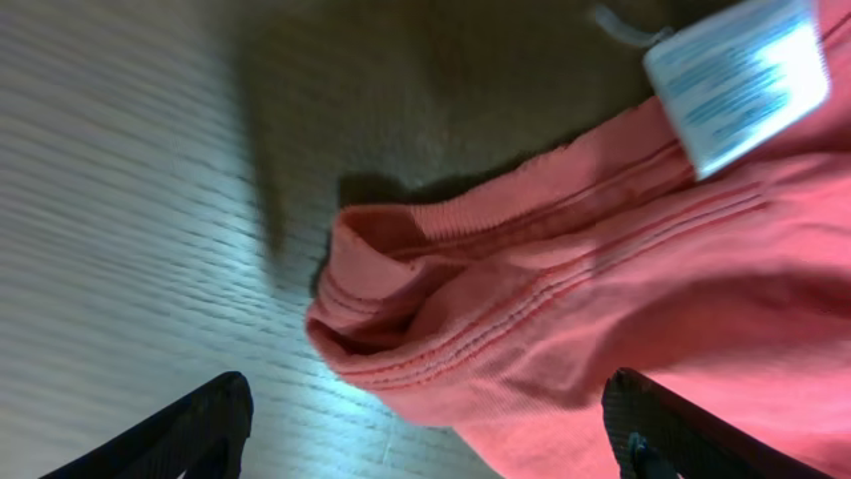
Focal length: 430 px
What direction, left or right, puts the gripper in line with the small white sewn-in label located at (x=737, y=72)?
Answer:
Right
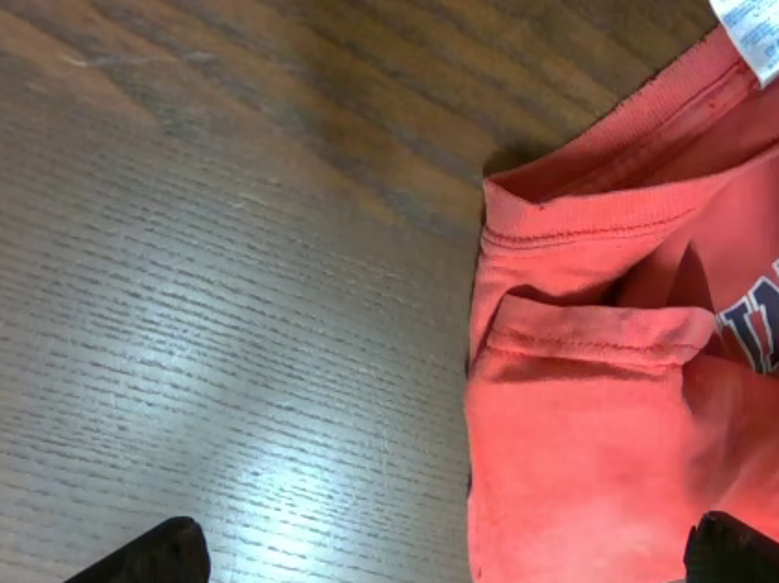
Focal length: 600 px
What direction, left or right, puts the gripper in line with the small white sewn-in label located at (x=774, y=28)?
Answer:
Right
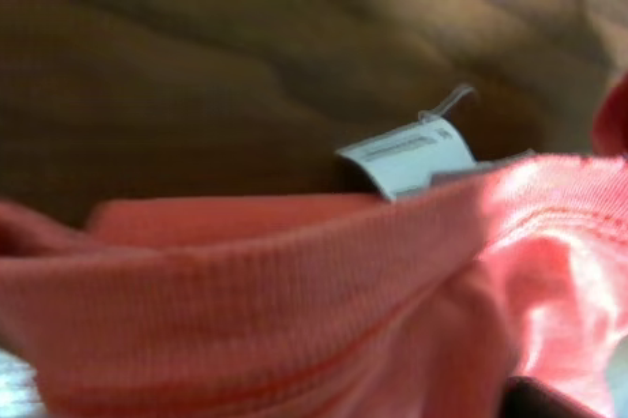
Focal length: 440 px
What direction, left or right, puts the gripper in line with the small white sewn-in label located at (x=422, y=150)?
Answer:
Right
